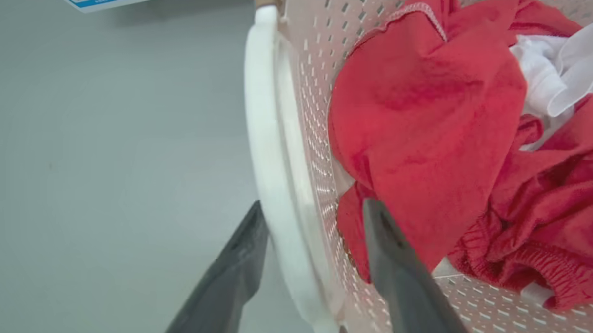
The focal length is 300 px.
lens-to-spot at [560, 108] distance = 16.4 cm.
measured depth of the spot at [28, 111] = 27.5 cm.
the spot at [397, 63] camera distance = 17.5 cm.
